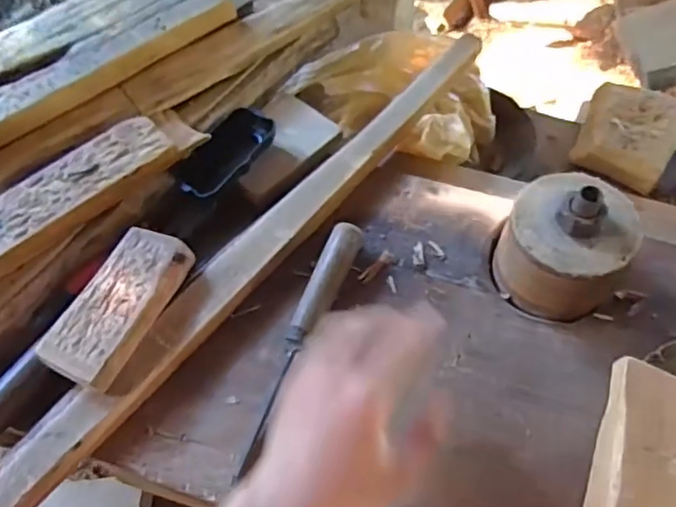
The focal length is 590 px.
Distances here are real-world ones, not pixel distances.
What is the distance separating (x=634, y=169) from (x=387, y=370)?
46.1 cm

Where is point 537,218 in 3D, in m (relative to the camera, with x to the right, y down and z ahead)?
(0.161, -0.028, 0.482)

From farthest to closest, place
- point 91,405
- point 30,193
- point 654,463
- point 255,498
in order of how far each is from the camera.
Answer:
point 30,193, point 91,405, point 654,463, point 255,498

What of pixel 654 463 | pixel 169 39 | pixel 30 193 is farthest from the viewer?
pixel 169 39

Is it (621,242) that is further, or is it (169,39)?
(169,39)

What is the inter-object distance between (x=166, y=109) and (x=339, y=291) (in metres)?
0.25

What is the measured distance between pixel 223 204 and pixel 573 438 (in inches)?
14.37

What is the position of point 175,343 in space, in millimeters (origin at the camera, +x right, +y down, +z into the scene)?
(-135, 75, 484)

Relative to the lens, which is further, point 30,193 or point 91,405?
point 30,193

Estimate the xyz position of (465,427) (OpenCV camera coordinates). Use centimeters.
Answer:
(10.1, 13.8, 46.8)

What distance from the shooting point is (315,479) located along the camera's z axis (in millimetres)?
351

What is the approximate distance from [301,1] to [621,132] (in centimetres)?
39.4

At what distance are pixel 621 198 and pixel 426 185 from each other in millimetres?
180

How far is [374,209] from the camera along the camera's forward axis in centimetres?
57.7

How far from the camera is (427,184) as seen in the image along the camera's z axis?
0.59 meters

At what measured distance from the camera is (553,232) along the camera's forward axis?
47.4 centimetres

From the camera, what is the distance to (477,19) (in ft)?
7.38

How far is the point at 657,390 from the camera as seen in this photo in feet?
1.41

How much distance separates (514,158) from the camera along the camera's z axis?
715mm

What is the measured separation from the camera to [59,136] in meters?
0.55

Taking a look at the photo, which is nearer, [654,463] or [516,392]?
[654,463]

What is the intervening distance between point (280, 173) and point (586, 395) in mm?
340

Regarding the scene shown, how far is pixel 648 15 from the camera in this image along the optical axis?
149.3cm
